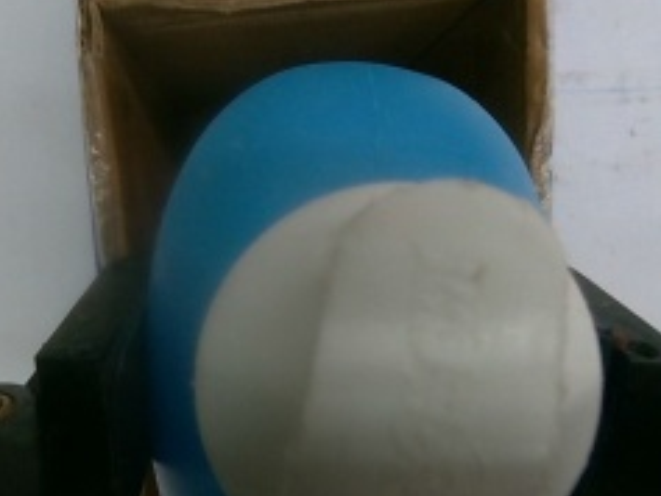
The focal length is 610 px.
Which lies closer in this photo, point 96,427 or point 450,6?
point 96,427

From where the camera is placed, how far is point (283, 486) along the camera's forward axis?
2.38 inches

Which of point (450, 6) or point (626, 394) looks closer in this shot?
point (626, 394)

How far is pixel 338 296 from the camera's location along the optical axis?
0.201 ft

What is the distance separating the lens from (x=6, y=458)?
0.188ft

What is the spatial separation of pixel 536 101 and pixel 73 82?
0.755ft

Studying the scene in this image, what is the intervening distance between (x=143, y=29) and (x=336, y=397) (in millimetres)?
108

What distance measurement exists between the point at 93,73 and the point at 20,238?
0.636ft

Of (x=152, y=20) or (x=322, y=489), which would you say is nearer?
(x=322, y=489)

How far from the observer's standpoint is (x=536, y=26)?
13.6cm

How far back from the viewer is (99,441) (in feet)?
0.224

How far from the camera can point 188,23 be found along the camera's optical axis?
0.441 ft

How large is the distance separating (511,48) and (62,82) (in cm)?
22.5

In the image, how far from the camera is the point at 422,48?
190mm

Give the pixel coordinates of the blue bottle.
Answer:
(338, 168)

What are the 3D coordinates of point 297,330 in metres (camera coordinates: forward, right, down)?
(0.061, -0.004, 0.008)

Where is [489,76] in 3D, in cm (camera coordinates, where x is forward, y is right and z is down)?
(15.8, 4.0, -4.3)

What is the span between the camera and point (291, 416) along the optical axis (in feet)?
0.196
